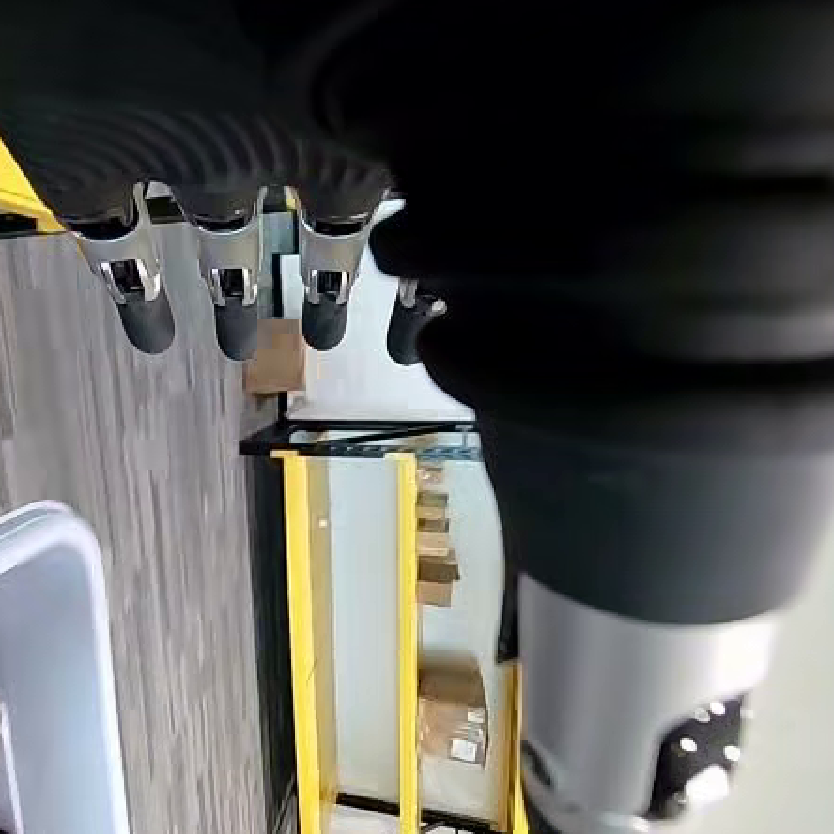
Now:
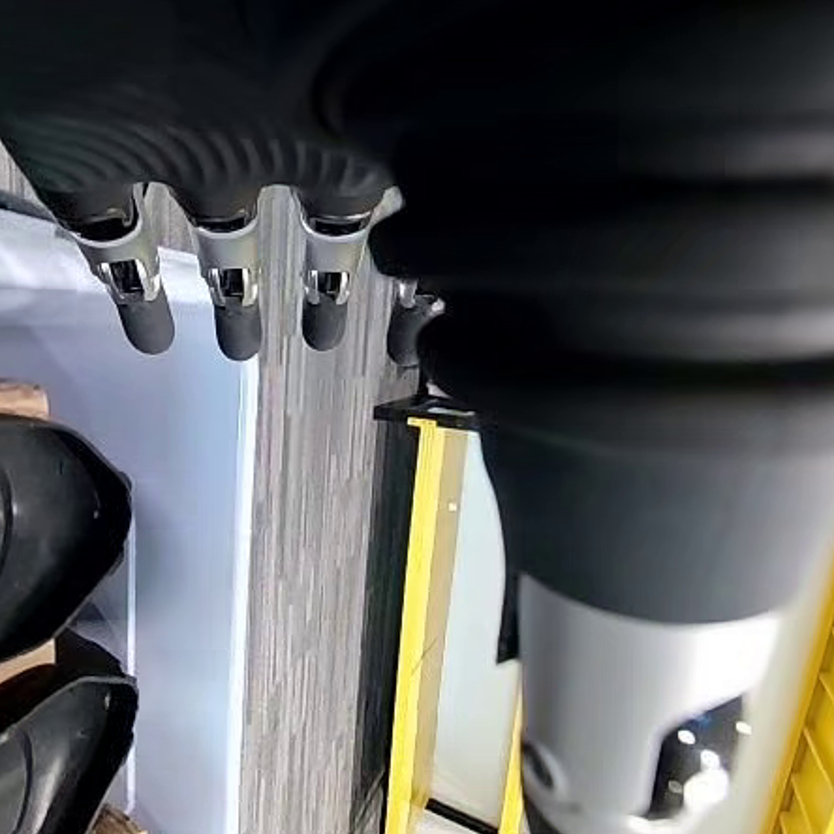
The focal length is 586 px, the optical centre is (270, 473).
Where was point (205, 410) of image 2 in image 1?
[61, 611]
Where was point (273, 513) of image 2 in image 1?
[151, 571]
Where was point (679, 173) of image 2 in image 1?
on the gripper
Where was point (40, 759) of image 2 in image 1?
out of view
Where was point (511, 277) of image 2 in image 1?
on the gripper
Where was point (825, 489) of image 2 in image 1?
on the gripper
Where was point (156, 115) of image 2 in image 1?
on the gripper
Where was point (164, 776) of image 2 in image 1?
out of view
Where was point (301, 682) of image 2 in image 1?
[202, 723]
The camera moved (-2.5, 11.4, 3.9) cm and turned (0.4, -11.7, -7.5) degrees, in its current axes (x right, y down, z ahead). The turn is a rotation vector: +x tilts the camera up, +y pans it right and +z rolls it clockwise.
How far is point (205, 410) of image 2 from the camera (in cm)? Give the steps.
Same point in image 1: (61, 611)
Lens distortion: small
With the camera's turn undone = (61, 611) rotated by (-0.4, 11.7, 7.5) degrees = (173, 589)
Shift in y = 589 - 410 = 179 px
Pixels from centre = 589 - 473 = 116 px
Depth = (focal length * move down - pixels from centre * move ahead) / shift = (586 * 11.4 - 116 * 3.9) / 179 = (6680.4 - 452.4) / 179 = 6228 / 179 = 34.8 cm
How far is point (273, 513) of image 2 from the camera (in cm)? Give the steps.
Same point in image 1: (151, 571)
Lens distortion: small
With the camera's turn undone = (151, 571) rotated by (-0.4, 11.7, 7.5) degrees = (260, 565)
Shift in y = 565 - 513 = 52 px
Pixels from centre = 565 - 473 = 92 px
Depth = (focal length * move down - pixels from centre * move ahead) / shift = (586 * 11.4 - 92 * 3.9) / 52 = (6680.4 - 358.8) / 52 = 6321.6 / 52 = 121.6 cm
